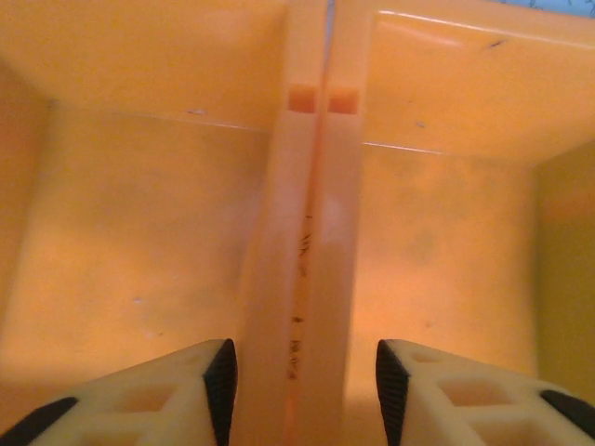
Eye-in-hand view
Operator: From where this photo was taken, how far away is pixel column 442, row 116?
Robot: 14.1 cm.
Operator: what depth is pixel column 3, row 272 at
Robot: 14.2 cm.
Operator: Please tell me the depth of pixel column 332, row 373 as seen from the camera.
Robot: 7.4 cm.
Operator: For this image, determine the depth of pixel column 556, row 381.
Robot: 14.7 cm.
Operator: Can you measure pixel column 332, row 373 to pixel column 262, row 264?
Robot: 2.7 cm.
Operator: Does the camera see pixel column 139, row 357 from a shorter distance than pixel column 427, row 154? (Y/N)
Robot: Y.
